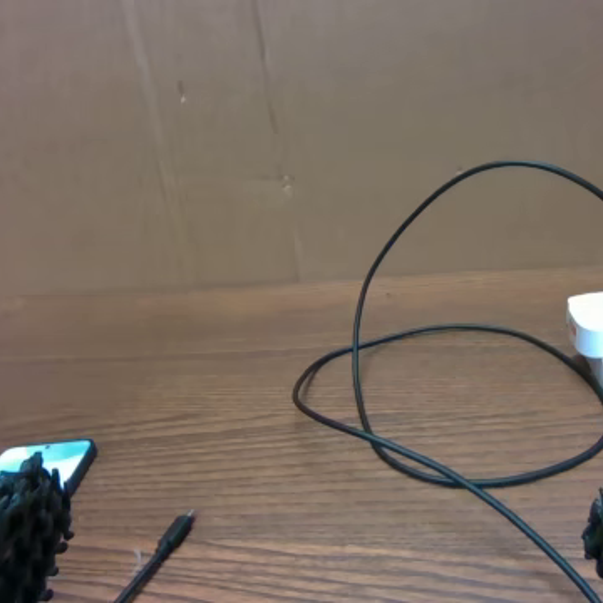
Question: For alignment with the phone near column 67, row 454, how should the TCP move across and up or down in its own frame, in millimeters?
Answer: left 204 millimeters, down 197 millimeters

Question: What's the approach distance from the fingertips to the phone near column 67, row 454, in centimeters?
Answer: about 24.0 centimeters

